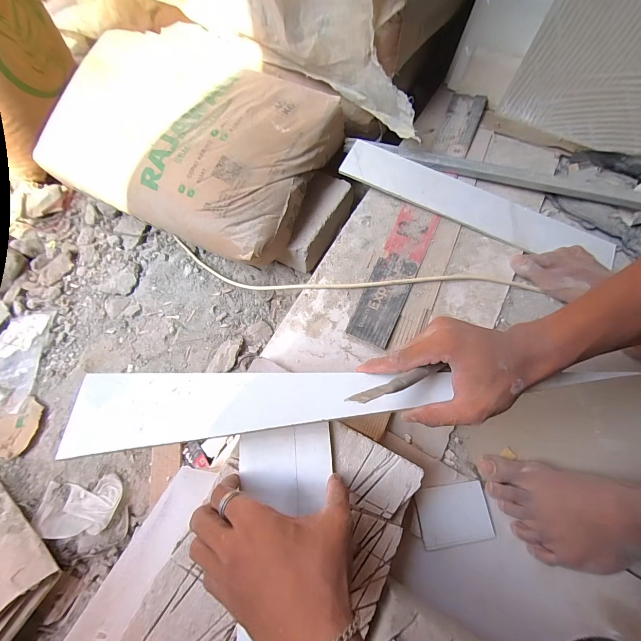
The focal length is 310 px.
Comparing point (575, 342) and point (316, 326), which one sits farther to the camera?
point (316, 326)

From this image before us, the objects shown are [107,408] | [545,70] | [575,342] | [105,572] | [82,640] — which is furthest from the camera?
[545,70]

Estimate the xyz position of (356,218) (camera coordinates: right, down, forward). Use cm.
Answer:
(6.6, -18.5, 55.7)

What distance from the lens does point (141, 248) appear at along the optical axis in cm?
71.8

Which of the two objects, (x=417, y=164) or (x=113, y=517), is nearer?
(x=113, y=517)

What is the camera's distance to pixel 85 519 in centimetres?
48.0

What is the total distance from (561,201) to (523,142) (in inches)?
6.21

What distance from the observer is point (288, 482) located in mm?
320

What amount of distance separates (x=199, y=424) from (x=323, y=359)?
0.698 ft

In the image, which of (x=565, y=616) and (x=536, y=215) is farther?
(x=536, y=215)

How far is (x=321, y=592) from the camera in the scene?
208mm

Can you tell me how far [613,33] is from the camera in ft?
1.70

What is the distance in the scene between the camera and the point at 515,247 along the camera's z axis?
1.752 ft

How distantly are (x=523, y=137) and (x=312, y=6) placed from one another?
475 millimetres

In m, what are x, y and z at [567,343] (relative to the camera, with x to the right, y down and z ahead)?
(0.213, 0.020, 0.264)

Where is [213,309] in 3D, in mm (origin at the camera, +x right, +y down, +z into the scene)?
(-219, -22, 626)

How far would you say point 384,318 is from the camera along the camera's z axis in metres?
0.47

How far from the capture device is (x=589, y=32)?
0.53 metres

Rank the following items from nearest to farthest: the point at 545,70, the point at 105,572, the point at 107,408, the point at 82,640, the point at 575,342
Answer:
the point at 575,342 < the point at 107,408 < the point at 82,640 < the point at 105,572 < the point at 545,70

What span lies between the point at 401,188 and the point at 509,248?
215mm

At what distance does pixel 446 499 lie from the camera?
1.275ft

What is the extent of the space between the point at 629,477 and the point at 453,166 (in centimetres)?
55.1

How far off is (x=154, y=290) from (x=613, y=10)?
0.97 m
